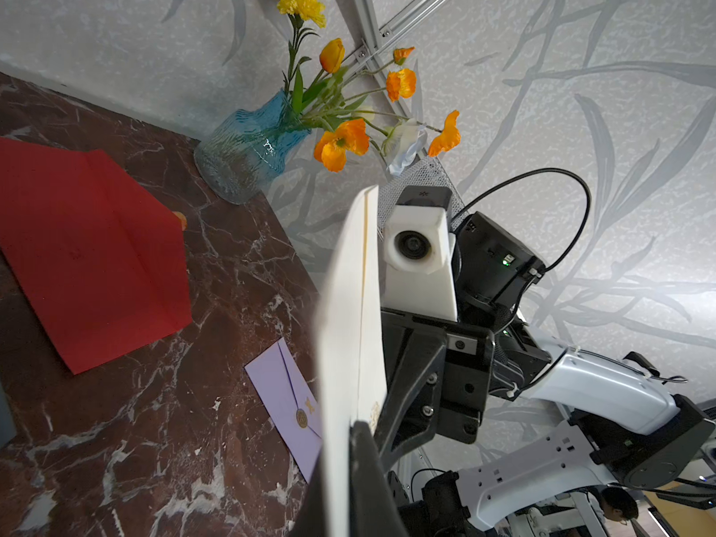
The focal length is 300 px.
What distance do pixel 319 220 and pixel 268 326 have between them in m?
0.37

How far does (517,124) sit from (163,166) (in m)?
0.71

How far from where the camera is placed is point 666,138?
0.63m

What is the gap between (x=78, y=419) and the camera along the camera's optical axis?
227 millimetres

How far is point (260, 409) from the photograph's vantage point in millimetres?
393

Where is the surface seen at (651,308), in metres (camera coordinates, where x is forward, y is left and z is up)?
(0.681, -0.642, -0.083)

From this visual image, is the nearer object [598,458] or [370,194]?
[370,194]

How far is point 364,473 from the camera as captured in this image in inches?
2.80

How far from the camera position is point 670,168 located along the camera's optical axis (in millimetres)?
637

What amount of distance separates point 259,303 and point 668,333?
34.15 inches

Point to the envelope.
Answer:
(346, 302)

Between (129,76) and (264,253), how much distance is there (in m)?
0.33

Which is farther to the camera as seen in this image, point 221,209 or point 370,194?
point 221,209

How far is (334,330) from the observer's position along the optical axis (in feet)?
0.24

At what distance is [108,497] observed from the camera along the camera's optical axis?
0.726 ft

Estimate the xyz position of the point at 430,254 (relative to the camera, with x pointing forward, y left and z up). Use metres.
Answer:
(0.173, -0.041, 0.007)

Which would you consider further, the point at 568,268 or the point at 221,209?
the point at 568,268

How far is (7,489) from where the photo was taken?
18.2 cm
